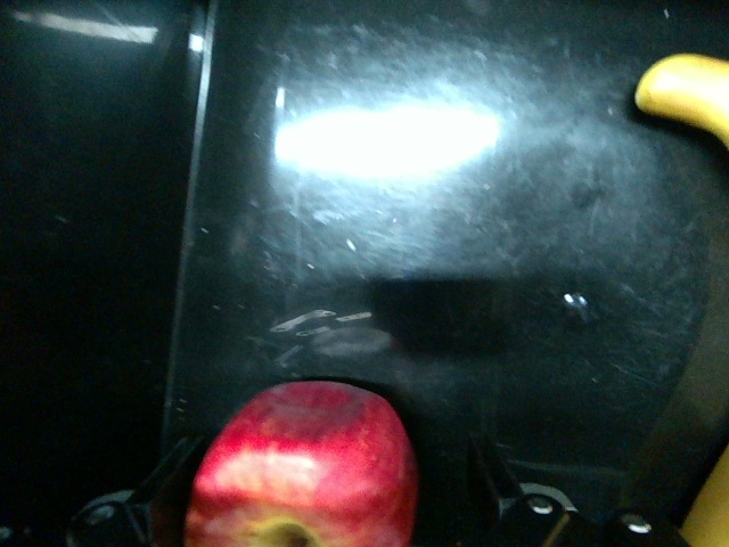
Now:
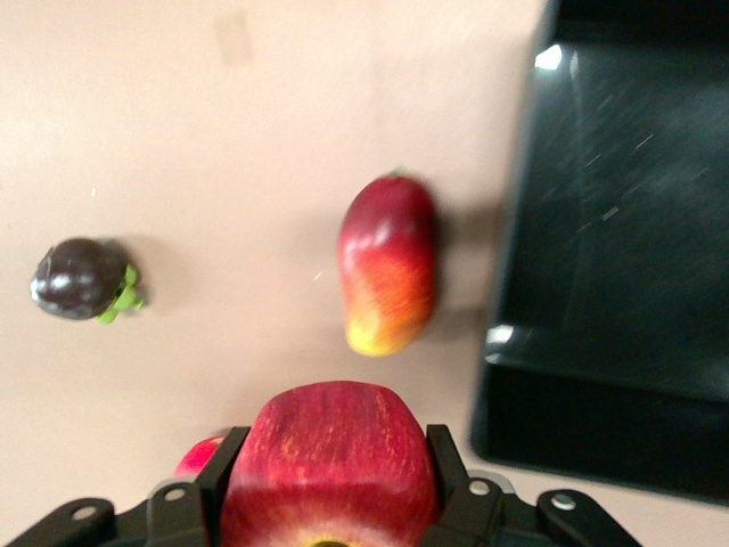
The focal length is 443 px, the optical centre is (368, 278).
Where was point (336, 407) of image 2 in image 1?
moved
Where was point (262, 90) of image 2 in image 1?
out of view
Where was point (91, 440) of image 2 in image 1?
out of view
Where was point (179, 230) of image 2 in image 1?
out of view
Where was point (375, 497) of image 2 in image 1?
moved
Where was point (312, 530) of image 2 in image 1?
moved
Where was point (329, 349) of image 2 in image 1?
out of view
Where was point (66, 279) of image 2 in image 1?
out of view
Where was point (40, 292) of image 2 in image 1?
out of view
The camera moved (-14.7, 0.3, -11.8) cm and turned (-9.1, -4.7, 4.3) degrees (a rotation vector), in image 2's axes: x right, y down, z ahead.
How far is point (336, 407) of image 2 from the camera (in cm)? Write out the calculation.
In image 1: it moved, so can't triangulate
Depth: about 13.2 cm
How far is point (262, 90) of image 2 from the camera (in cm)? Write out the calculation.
In image 1: out of view, so can't triangulate
Depth: about 29.6 cm
